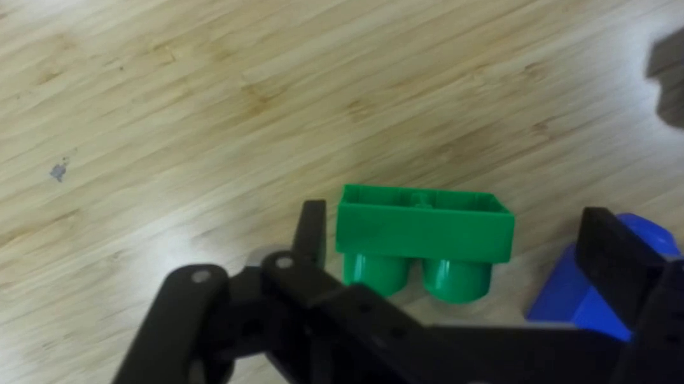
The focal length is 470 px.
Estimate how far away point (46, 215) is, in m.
0.19
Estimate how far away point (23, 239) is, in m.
0.19
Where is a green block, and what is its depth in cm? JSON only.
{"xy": [443, 227], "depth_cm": 15.4}
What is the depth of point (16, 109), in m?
0.19
